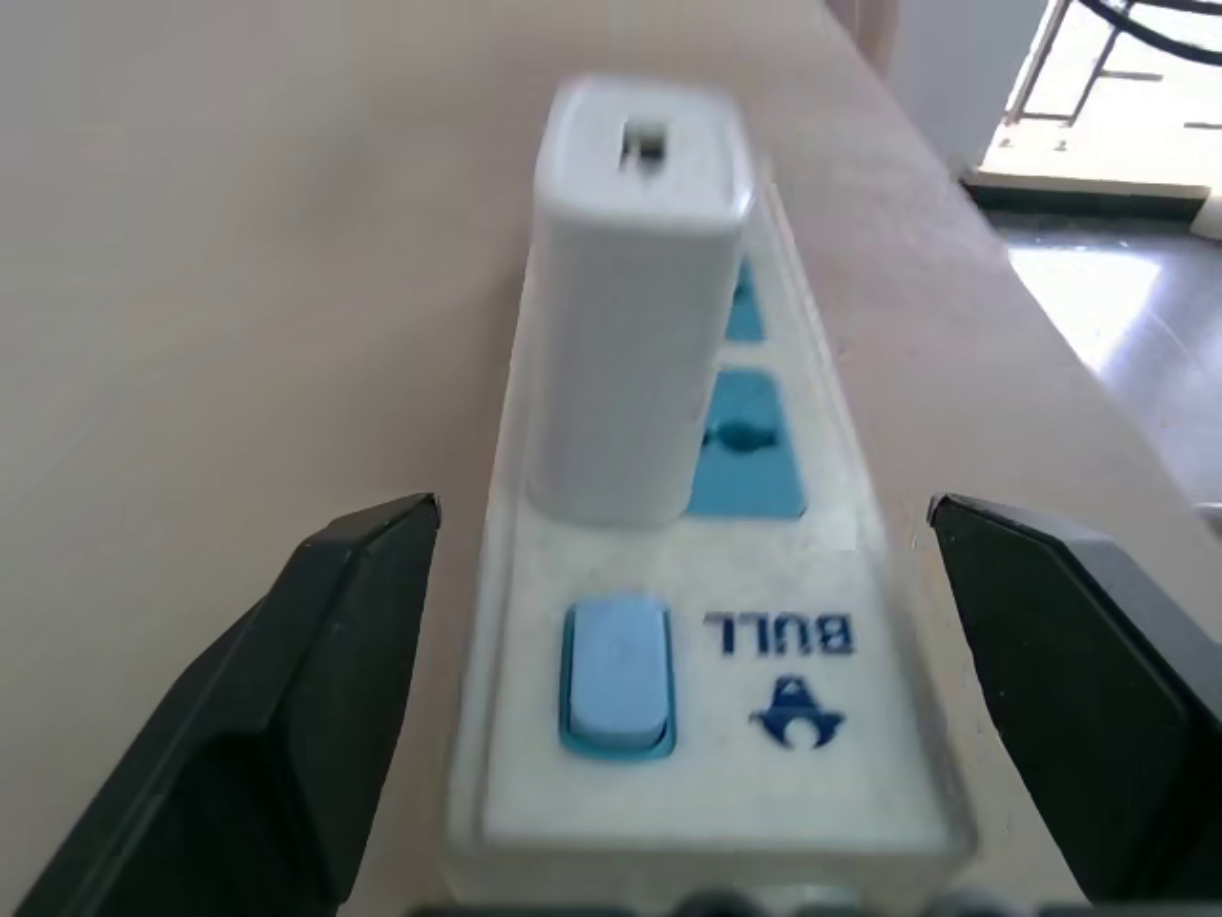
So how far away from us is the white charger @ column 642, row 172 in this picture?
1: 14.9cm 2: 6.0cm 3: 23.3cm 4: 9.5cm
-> 4
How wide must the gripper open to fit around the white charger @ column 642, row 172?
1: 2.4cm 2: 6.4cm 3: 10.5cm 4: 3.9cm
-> 1
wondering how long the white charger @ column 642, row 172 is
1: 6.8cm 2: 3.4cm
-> 1
